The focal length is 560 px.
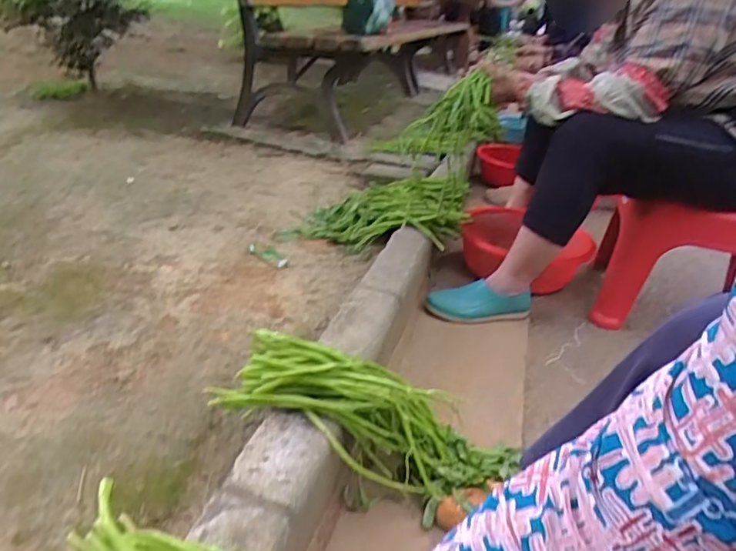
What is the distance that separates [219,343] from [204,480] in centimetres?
30.6

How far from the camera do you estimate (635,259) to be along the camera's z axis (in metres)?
1.266

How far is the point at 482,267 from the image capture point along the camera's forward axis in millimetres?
1555

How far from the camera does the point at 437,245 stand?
1.396m

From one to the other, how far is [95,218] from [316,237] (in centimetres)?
54.4

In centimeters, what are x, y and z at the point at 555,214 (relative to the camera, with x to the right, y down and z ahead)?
(39.4, -12.9, 118.0)

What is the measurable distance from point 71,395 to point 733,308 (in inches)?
33.05

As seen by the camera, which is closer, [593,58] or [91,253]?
[91,253]

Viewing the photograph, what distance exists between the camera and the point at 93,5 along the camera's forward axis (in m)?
2.404

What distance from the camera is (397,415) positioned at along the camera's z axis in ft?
2.482

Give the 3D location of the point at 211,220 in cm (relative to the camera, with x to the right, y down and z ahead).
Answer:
(-40.9, -14.4, 146.4)

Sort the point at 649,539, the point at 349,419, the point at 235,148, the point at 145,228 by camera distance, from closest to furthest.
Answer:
the point at 649,539, the point at 349,419, the point at 145,228, the point at 235,148

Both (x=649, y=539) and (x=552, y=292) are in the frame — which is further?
(x=552, y=292)

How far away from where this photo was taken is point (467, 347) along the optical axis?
118.6 cm

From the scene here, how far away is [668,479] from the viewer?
7.54 inches

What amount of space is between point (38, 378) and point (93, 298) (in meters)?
0.216

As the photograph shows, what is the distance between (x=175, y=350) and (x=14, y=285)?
361mm

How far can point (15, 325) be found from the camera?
3.026 ft

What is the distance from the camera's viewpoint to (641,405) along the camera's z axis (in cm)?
22.0

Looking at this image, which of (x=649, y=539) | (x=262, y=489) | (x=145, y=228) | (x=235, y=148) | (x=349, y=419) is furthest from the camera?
(x=235, y=148)

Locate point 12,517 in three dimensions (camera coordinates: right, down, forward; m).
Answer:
(-0.380, 0.259, 0.599)

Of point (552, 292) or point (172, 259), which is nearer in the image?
point (172, 259)

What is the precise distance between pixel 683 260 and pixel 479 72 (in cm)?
89.0
